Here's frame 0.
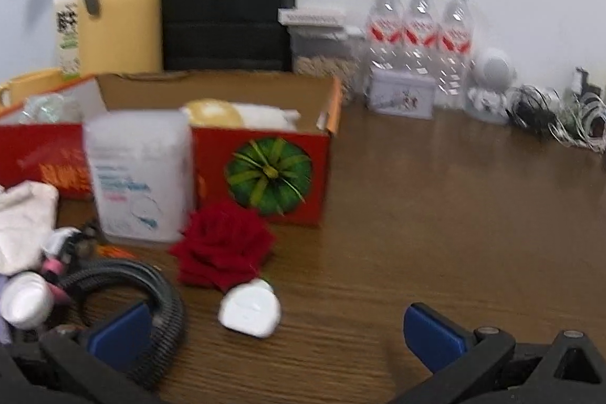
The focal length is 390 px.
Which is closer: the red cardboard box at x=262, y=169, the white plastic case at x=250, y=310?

The white plastic case

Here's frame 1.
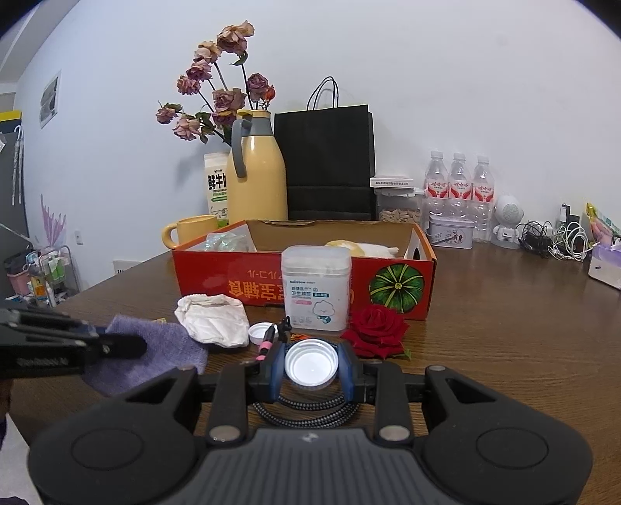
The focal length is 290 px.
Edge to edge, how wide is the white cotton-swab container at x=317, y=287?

63mm

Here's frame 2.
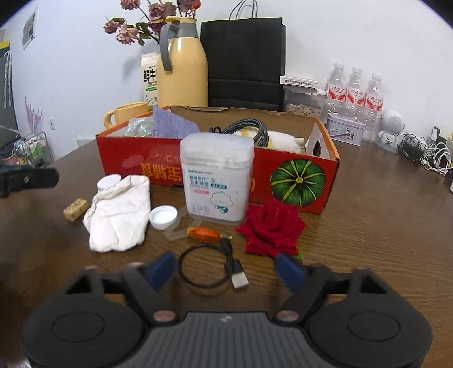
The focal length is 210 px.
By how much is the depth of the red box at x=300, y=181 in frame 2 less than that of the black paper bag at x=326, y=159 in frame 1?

442mm

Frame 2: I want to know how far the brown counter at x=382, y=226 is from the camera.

211mm

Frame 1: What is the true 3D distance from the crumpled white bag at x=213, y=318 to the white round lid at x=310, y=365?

177mm

